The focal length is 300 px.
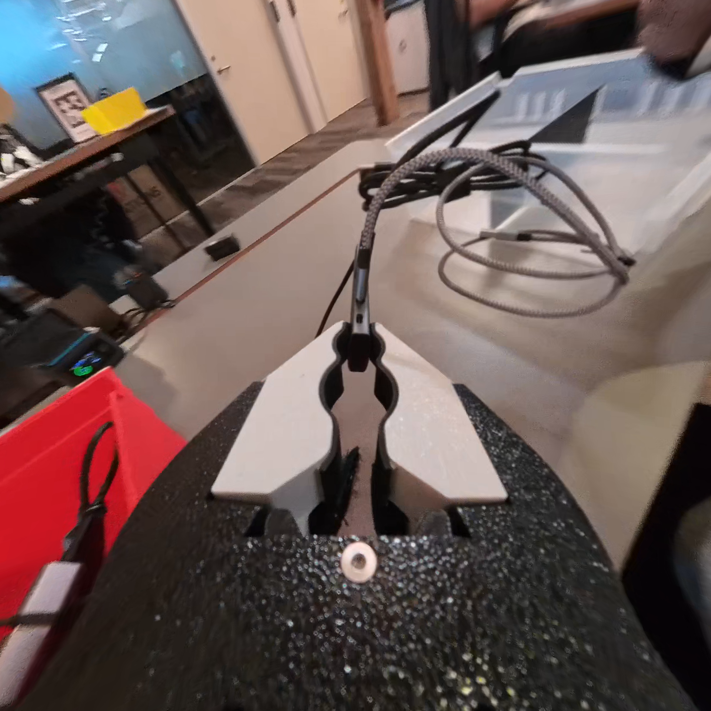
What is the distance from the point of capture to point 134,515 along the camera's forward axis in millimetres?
60

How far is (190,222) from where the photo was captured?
316.8 cm

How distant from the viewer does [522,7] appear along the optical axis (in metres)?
1.43

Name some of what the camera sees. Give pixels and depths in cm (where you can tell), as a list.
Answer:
- white box (577, 115): 34.0 cm
- grey table (269, 300): 41.5 cm
- slim grey hub (361, 292): 13.4 cm
- grey braided cable (371, 215)

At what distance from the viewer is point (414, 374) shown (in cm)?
9.9

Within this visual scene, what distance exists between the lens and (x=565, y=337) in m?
0.24

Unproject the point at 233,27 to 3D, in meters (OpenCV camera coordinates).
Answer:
(-1.257, -3.377, 3.072)

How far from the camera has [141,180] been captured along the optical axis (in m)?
3.15

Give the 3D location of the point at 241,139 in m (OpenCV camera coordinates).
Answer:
(-1.349, -2.556, 3.535)

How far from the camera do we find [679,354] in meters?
0.21

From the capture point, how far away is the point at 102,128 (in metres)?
1.51

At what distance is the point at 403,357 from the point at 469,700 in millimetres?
82

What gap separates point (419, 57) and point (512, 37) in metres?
2.76

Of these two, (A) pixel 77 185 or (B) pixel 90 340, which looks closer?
(B) pixel 90 340

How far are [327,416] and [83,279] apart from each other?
219.8 centimetres

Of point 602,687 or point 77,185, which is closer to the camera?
point 602,687

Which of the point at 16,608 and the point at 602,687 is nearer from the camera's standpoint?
the point at 602,687

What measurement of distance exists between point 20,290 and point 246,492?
4201mm
